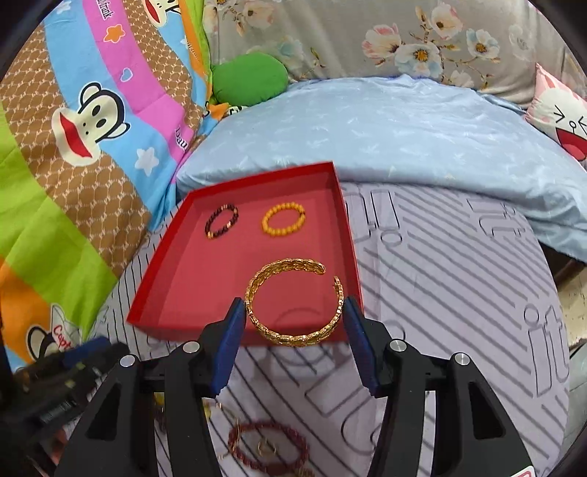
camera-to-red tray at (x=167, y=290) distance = 26.8 cm
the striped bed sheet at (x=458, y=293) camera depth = 18.5 cm
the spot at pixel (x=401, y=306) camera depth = 19.5 cm
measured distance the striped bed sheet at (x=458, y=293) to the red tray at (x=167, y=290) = 34.9 cm
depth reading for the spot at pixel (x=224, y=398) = 16.9 cm
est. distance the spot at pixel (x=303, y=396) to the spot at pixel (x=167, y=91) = 70.2 cm
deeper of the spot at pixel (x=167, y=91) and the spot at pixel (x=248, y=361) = The spot at pixel (x=167, y=91)
